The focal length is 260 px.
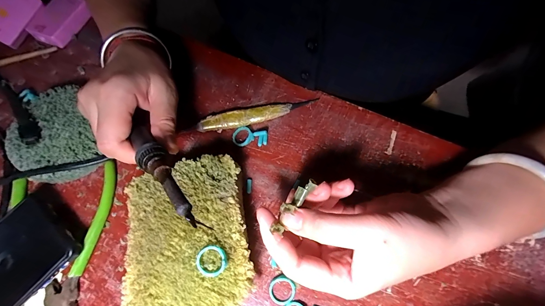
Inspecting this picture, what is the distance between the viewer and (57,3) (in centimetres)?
33.5

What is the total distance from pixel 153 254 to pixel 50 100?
0.208m

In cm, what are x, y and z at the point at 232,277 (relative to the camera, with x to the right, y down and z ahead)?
(-3.0, 9.4, 19.9)

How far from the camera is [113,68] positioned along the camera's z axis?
0.215 meters

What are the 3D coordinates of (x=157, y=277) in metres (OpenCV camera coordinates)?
(-0.086, 0.093, 0.196)

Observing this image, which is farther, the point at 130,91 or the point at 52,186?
the point at 52,186

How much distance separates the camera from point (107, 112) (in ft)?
0.655

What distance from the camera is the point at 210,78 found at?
31.0cm

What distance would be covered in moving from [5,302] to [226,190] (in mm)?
190

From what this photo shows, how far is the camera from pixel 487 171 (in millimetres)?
207

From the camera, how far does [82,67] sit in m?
0.319

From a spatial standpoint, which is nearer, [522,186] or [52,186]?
[522,186]

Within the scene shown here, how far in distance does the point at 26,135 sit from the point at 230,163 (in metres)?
0.196

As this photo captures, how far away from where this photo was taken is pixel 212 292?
0.638ft

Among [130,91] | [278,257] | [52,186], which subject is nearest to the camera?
[278,257]

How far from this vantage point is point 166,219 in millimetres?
209

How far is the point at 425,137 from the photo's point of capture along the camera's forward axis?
27.3 cm

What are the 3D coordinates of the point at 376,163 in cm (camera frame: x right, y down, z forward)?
(10.5, 1.1, 26.6)

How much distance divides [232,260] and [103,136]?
13.5 cm

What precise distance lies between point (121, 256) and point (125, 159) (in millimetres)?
94

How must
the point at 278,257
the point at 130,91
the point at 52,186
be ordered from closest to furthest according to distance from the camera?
the point at 278,257 → the point at 130,91 → the point at 52,186

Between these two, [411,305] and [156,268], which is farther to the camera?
[411,305]

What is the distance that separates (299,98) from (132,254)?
21.7 centimetres
